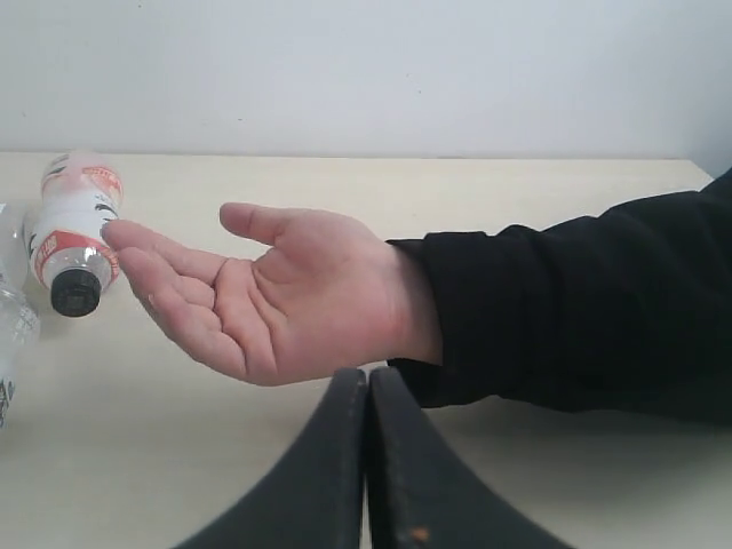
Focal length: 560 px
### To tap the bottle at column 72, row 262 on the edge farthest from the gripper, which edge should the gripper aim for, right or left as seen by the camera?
Left

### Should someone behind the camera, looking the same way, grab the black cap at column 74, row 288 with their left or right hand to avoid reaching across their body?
Left

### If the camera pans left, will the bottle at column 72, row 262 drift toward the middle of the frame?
Yes

